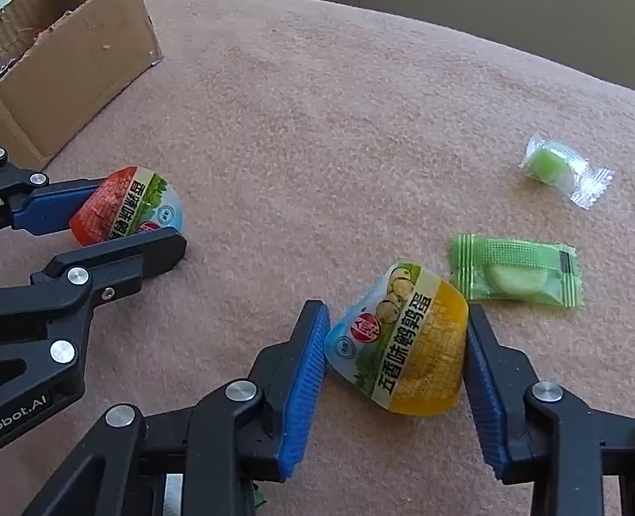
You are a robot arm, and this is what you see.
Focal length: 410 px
I'd like the distance from the camera to the pink fleecy cloth at (360, 110). Give it in centimetres. Return JSON. Answer: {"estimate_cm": 17.2}
I'd like the distance from the camera to the yellow-and-blue sealed snack cup at (405, 348). Give it in centimetres. Return JSON. Answer: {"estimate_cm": 10.1}
I'd like the distance from the camera to the spot at (471, 223). Give it in centimetres. Return JSON. Answer: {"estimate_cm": 13.9}
I'd like the distance from the camera to the spot at (462, 279). Give it in centimetres. Return JSON. Answer: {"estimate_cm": 12.8}
I'd like the distance from the camera to the spot at (386, 337). Give it in centimetres. Return JSON. Answer: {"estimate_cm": 10.4}
I'd like the distance from the camera to the spot at (399, 422). Give it in centimetres. Return JSON. Answer: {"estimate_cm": 11.3}
What is the distance between the spot at (404, 174) and the spot at (386, 337), measured point to point? Give it in centimetres. Return JSON. Answer: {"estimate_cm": 7.4}
Depth-wise, which is further back, the spot at (197, 435) or the spot at (404, 174)? Return JSON. Answer: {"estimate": "spot at (404, 174)"}
